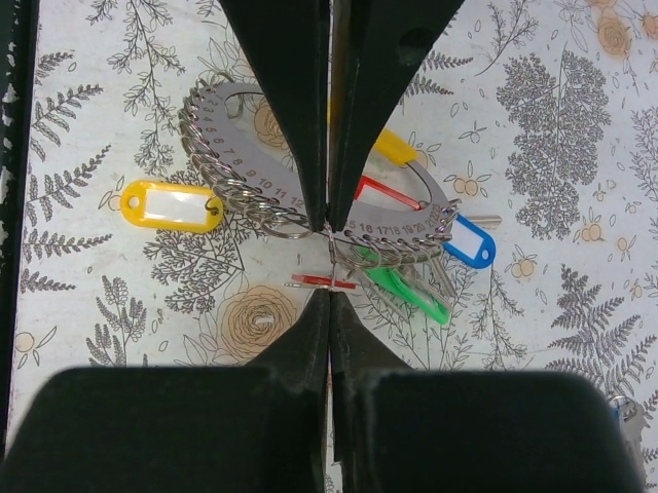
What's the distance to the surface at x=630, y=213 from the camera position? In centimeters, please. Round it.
27 cm

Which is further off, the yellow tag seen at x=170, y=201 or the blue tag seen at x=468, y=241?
The blue tag

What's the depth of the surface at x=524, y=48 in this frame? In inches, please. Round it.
10 in

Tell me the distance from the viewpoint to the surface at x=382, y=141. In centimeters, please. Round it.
22 cm

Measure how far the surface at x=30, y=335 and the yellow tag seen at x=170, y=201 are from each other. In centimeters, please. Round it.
8 cm

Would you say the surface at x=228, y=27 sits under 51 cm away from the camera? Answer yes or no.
Yes

